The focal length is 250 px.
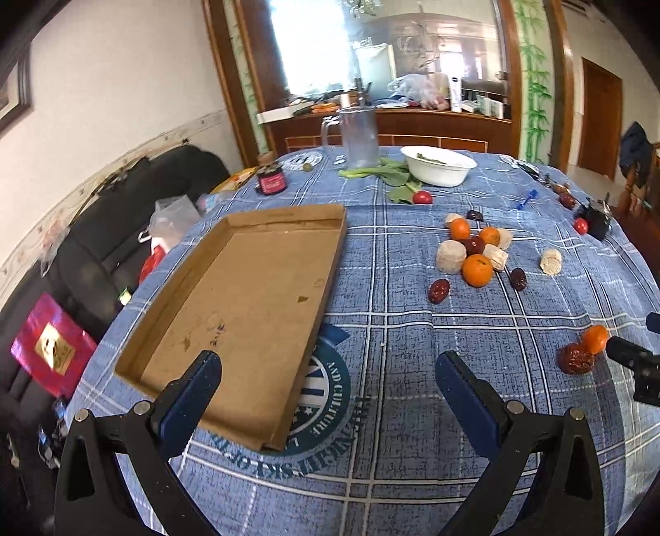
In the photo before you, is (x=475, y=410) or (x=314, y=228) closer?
(x=475, y=410)

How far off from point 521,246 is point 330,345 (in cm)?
29.3

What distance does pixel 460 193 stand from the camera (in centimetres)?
39.9

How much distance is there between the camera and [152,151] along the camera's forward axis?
1.030m

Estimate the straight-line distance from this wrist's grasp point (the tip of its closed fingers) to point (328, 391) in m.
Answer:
0.086

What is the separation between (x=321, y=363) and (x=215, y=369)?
0.132 meters

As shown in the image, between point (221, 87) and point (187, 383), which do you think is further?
point (221, 87)

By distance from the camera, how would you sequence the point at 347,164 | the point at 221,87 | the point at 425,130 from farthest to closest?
the point at 221,87, the point at 425,130, the point at 347,164

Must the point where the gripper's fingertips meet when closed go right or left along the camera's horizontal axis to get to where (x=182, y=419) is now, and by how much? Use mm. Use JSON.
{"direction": "left", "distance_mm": 49}

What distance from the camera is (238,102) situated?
1.200 m

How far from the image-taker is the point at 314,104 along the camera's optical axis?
3.520ft

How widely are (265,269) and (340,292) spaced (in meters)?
0.109

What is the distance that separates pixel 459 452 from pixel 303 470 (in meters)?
0.115

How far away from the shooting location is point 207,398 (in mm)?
85

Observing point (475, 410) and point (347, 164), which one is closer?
point (475, 410)

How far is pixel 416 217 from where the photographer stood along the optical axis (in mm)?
352

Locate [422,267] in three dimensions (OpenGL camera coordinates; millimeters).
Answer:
(107, 12, -278)

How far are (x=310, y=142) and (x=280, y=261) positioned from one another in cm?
102.3

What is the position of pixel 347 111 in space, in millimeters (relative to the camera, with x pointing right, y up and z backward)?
(38, 338, -435)

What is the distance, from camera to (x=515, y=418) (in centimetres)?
5.3

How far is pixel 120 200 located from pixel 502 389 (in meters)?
1.338

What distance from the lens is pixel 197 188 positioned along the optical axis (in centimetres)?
113.7

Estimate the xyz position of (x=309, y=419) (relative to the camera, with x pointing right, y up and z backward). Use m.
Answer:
(-0.016, -0.112, -0.177)

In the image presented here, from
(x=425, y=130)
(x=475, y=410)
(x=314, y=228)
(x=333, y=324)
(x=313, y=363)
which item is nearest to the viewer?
(x=475, y=410)

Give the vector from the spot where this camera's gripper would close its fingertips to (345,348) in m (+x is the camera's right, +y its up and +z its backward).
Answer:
(0.015, -0.029, -0.092)

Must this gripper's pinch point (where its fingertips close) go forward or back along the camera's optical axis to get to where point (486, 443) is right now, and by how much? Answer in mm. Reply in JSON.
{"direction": "back", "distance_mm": 75}

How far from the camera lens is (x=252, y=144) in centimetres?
141.8
